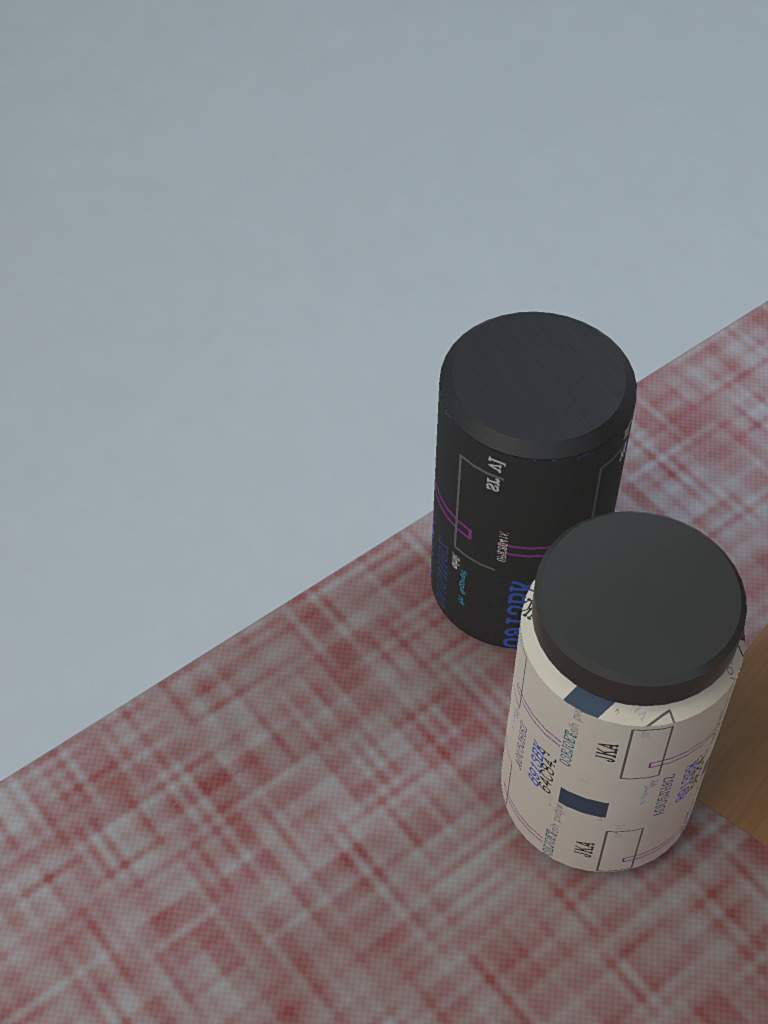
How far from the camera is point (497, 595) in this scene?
0.585m

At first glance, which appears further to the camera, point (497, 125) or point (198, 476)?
point (497, 125)

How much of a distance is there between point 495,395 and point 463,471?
1.15 inches

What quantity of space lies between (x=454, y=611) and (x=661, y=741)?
0.471 ft

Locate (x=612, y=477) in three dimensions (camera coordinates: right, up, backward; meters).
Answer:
(0.078, 0.012, -0.548)

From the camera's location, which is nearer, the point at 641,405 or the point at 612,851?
the point at 612,851

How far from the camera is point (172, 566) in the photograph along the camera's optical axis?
179.2cm

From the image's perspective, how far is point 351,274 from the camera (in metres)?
2.070

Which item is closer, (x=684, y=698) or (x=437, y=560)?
(x=684, y=698)

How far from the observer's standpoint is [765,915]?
551 millimetres

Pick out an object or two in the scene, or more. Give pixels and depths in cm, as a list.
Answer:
- jar (620, 688): 46.3 cm

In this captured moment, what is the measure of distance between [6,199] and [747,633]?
1727 millimetres

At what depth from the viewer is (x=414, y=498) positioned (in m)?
1.851

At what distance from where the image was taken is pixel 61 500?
1848mm

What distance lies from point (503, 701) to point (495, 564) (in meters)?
0.061

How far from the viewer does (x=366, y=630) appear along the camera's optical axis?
620mm

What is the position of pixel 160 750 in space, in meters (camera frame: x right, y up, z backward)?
(-0.082, -0.087, -0.588)

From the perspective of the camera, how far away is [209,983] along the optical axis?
536 mm
